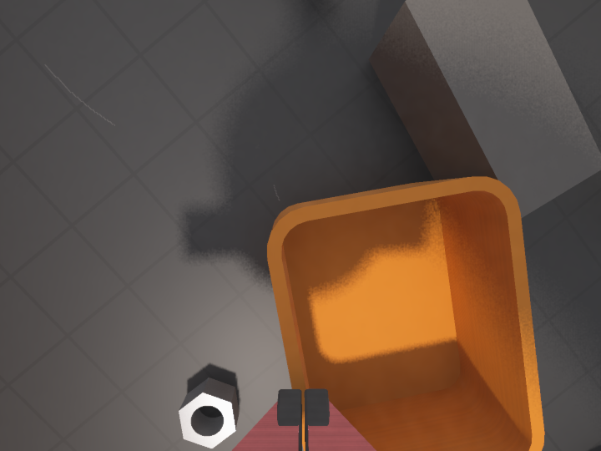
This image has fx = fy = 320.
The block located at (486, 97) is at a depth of twelve centimetres.
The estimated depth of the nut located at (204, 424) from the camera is seventeen centimetres.
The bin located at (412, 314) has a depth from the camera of seventeen centimetres.
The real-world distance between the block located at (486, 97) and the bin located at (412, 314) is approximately eleven centimetres.
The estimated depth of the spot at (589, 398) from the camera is eighteen centimetres.
